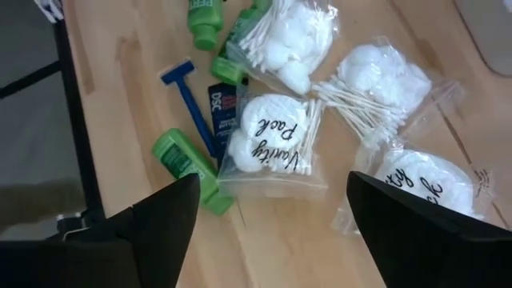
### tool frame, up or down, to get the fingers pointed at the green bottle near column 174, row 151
Down.

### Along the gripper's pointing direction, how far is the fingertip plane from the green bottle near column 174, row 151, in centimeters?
14.4 cm.

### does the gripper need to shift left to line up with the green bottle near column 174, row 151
Yes.

